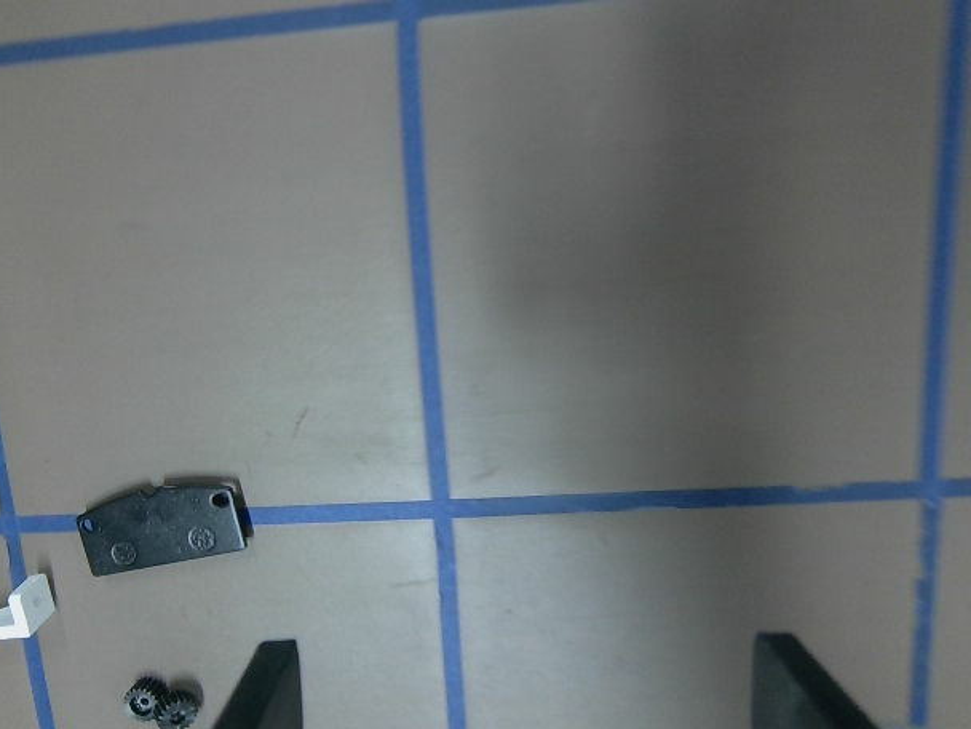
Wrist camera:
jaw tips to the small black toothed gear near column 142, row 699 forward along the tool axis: 0.240 m.
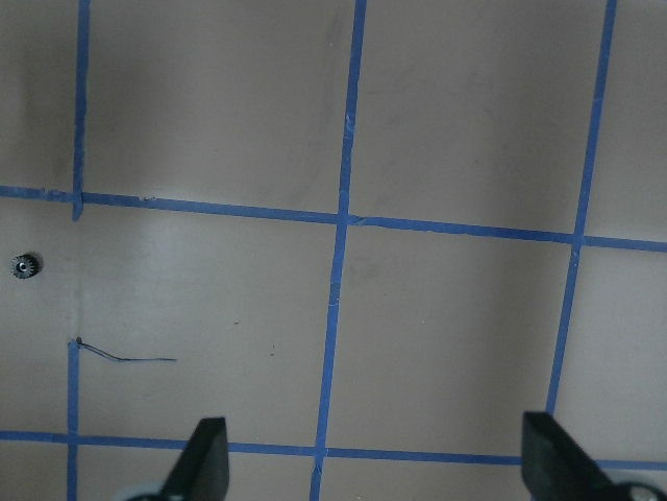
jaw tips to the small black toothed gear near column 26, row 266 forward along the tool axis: 0.290 m.
